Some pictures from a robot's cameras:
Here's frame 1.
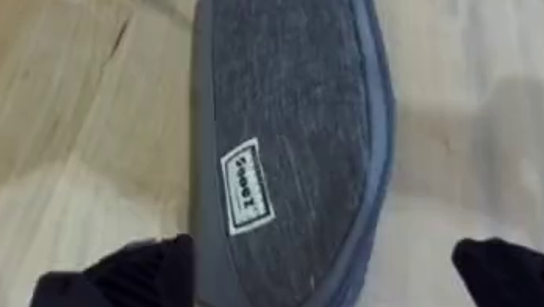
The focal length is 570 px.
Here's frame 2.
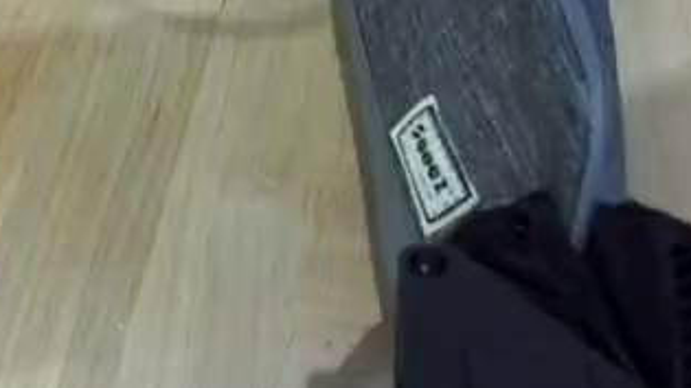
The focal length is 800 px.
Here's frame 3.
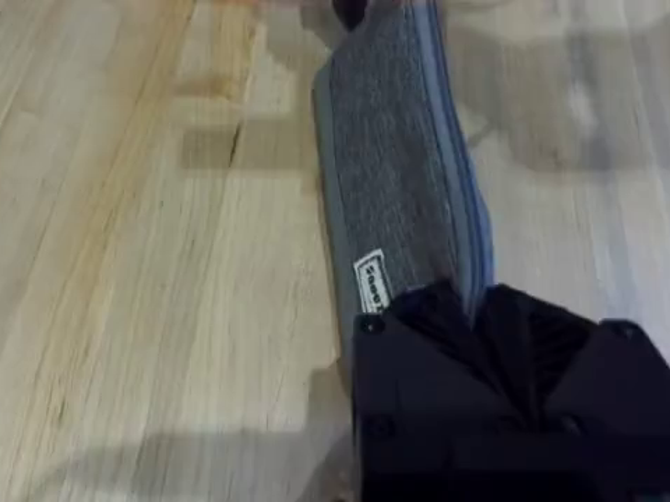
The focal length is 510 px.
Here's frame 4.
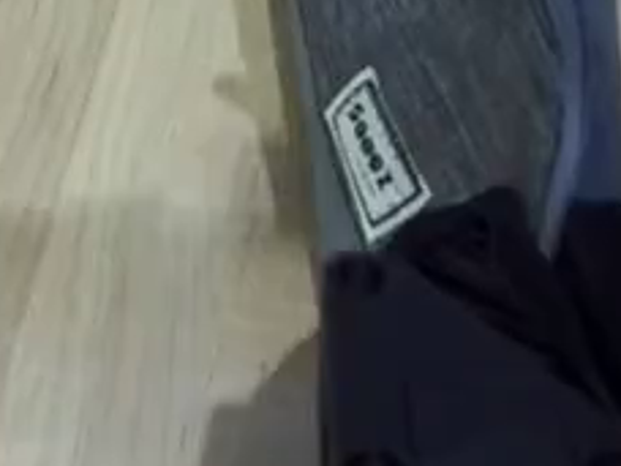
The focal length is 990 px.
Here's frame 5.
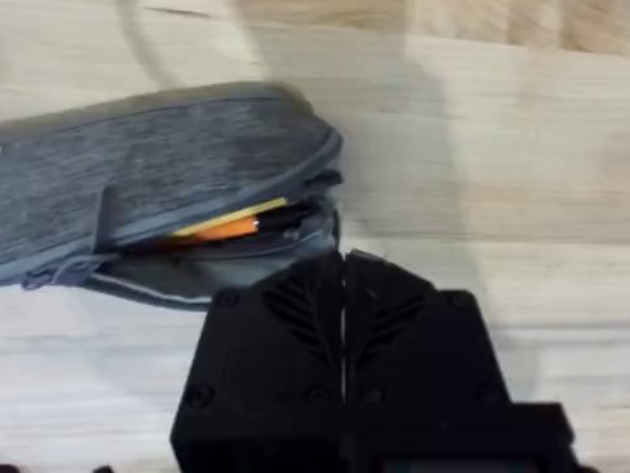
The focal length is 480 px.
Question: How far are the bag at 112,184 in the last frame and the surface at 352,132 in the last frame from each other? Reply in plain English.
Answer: Around 144mm.

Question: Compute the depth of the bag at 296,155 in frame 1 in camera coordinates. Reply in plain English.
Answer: Somewhere near 217mm.

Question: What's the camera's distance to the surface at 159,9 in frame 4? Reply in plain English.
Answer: Its depth is about 292mm.

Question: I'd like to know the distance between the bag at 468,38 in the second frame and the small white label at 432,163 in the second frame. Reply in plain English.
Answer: It comes to 36mm.

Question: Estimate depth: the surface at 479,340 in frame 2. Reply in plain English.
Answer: I'd estimate 121mm.

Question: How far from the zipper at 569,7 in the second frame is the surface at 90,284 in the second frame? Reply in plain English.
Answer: My estimate is 161mm.

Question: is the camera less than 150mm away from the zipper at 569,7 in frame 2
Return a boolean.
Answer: False

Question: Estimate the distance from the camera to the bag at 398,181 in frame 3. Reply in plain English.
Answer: 220mm, roughly.

